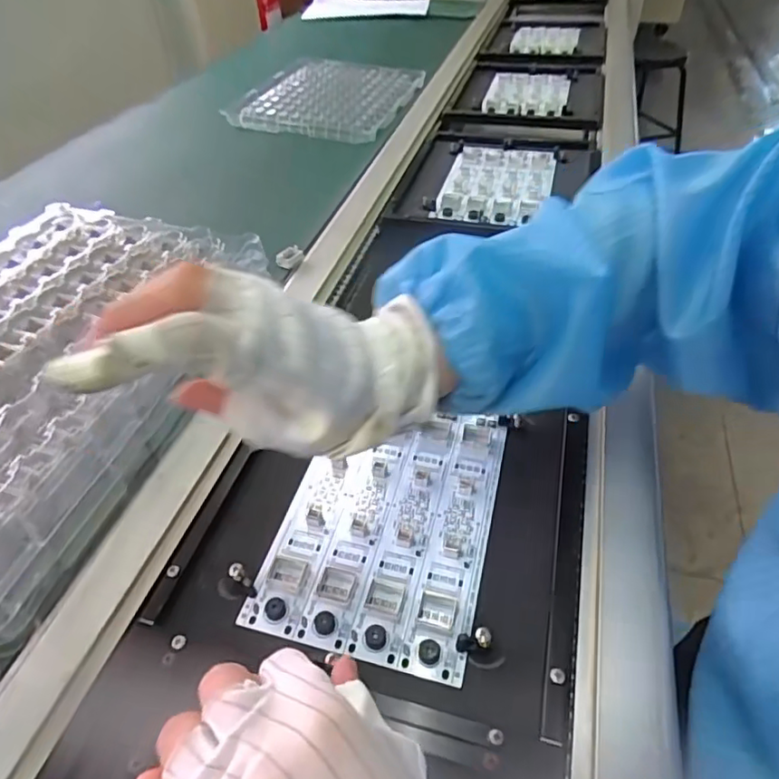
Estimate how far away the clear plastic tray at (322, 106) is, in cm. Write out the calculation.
Edge pixels: (221, 114), (425, 74)
Actual size ≈ 34.9 cm
Size in pixels = √((425 − 221)² + (114 − 74)²) = 208 px
Focal length ≈ 560 px
Distance = focal length × actual size / size in pixels = 560 × 34.9 / 208 = 94.0 cm
